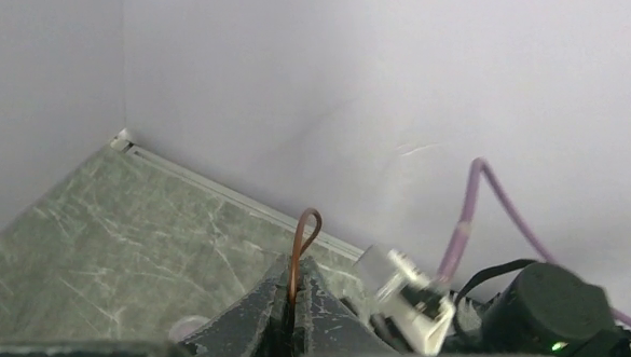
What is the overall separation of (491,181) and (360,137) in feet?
0.627

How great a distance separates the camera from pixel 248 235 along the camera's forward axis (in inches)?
28.55

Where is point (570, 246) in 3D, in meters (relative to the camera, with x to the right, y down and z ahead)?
(0.376, 0.100, 0.678)

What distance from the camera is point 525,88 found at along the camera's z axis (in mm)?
565

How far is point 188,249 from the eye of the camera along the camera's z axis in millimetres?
678

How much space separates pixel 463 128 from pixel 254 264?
354 mm

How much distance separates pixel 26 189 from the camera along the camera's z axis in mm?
633

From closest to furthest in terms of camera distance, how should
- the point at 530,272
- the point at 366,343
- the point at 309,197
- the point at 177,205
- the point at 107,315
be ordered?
the point at 366,343 → the point at 530,272 → the point at 107,315 → the point at 177,205 → the point at 309,197

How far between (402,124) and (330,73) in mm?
120

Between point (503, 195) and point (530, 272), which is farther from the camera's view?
point (503, 195)

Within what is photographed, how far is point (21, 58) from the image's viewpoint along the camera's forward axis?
21.07 inches

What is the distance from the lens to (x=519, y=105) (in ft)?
1.895

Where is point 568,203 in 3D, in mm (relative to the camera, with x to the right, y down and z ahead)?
(350, 34, 637)

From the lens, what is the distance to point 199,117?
753 millimetres

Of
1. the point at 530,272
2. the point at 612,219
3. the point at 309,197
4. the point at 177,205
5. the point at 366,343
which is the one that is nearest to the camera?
the point at 366,343

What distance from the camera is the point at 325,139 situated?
702 mm

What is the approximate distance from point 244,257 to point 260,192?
5.93 inches

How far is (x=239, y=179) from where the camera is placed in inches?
31.82

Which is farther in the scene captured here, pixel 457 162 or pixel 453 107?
pixel 457 162

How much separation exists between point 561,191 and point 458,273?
8.90 inches

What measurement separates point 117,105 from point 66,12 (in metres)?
0.211

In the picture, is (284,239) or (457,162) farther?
(284,239)

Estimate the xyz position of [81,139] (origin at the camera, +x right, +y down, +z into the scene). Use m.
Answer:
(-0.356, -0.059, 0.710)
